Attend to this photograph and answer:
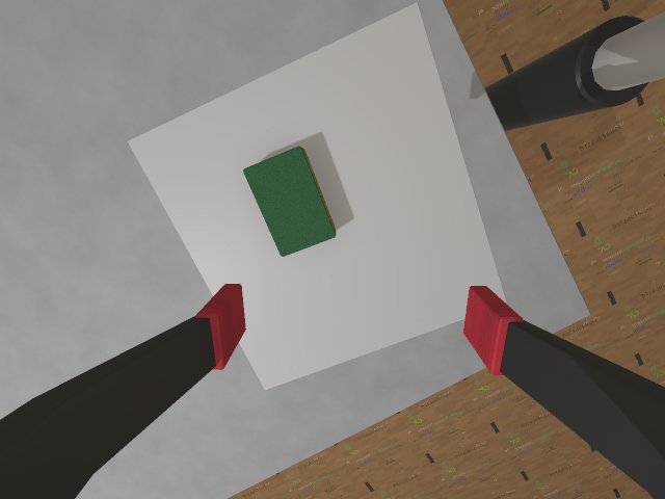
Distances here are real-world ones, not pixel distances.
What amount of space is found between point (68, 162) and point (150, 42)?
7.24 inches

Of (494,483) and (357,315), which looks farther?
(494,483)

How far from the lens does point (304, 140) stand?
14.92 inches

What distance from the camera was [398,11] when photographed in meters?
0.343

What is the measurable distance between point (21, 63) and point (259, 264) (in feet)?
1.193

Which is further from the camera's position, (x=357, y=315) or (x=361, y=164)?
(x=357, y=315)

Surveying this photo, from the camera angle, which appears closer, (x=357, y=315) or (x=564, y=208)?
(x=357, y=315)

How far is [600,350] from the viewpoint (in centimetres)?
145.3

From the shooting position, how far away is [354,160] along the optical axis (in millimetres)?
384

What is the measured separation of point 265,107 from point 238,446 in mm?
516

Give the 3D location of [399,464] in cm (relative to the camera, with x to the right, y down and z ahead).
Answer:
(35.9, 115.0, 163.9)

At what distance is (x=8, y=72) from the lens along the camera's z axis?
36.4 cm

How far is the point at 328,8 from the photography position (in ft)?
1.127

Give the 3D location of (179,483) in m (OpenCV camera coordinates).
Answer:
(-0.262, 0.400, 0.523)

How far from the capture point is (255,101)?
0.368 meters

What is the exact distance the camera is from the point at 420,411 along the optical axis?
1.552m

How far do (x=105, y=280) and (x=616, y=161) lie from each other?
172.0cm
